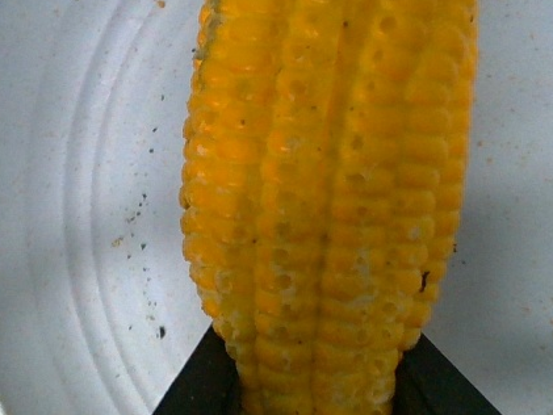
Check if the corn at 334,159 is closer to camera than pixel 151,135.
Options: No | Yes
Yes
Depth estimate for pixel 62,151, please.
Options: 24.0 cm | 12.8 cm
12.8 cm
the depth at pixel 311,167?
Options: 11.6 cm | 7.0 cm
7.0 cm
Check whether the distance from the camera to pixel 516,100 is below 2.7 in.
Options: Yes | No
No
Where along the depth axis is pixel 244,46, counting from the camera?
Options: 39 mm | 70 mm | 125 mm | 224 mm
70 mm
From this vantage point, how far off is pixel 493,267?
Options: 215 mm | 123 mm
123 mm
